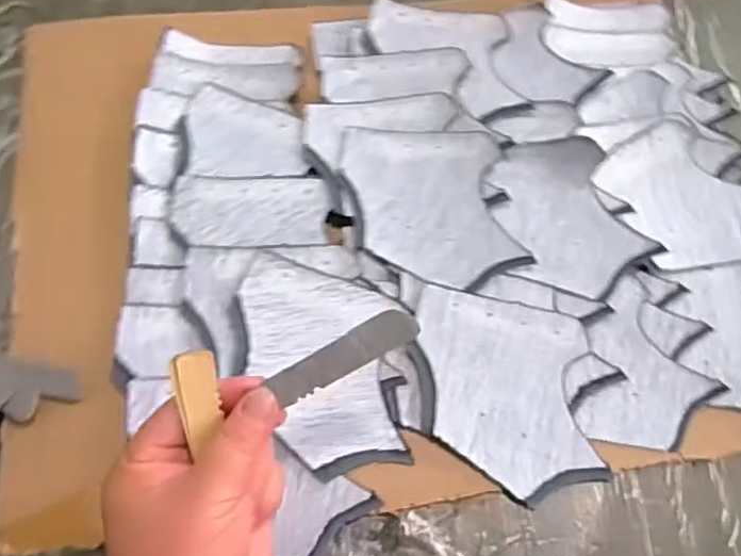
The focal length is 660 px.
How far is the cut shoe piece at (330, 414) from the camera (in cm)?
39.3
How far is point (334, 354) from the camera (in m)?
0.30
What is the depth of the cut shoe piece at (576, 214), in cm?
43.0
